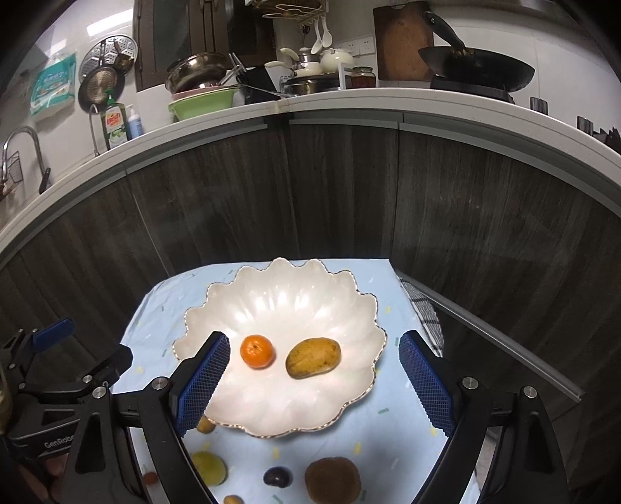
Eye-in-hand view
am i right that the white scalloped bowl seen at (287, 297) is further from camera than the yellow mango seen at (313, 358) Yes.
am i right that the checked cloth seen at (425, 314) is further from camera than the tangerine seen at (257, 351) Yes.
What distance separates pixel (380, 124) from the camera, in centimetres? I'd say 36.8 cm.
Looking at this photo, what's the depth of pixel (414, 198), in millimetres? I'd estimate 394 mm.
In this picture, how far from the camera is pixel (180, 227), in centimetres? The camera is 54.4 cm from pixel (180, 227).
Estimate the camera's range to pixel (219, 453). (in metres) Around 0.213 m.
